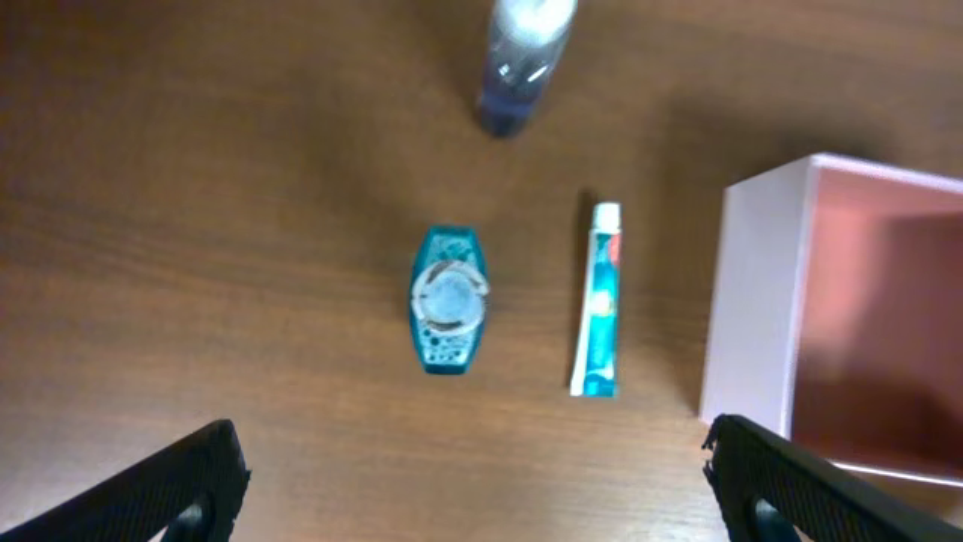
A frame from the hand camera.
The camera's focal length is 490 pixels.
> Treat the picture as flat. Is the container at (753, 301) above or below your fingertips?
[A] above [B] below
A
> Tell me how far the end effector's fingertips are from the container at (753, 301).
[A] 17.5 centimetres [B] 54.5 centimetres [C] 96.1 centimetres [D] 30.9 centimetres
D
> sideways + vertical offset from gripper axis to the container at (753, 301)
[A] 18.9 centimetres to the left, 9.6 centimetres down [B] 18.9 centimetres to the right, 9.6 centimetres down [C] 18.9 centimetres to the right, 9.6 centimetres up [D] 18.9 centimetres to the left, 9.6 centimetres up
B
